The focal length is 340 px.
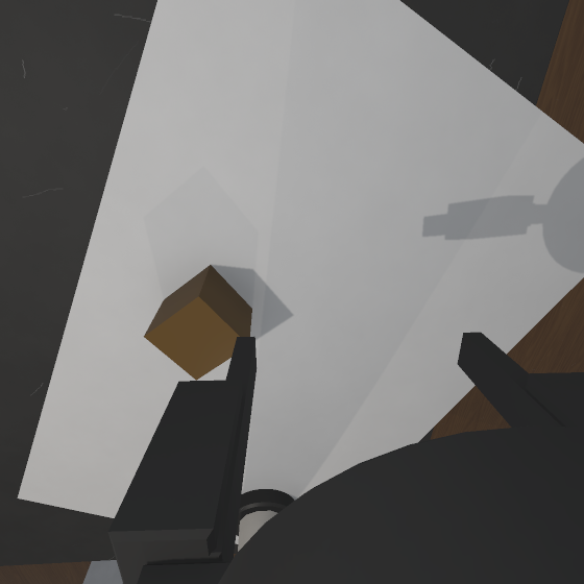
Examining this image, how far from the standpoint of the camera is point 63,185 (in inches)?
10.04

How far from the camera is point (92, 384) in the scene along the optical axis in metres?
0.345

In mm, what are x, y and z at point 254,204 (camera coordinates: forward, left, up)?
(270, 29, 68)

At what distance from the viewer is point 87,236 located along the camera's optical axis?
0.900ft

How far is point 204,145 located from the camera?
0.247 m

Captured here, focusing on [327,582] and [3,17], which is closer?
[327,582]

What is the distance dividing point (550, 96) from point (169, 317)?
1165 mm

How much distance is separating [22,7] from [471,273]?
374mm

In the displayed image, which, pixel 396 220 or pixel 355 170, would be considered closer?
pixel 355 170

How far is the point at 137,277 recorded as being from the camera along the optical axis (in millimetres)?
293

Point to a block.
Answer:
(200, 323)

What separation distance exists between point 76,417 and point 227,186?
0.981 ft

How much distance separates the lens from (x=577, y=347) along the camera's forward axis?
4.439 feet

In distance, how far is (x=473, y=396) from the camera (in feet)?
4.758

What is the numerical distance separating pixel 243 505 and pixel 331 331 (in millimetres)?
270

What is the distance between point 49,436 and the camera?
377mm

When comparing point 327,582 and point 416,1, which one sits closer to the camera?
point 327,582

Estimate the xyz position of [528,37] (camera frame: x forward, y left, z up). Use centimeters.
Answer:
(22.8, -15.7, 16.9)
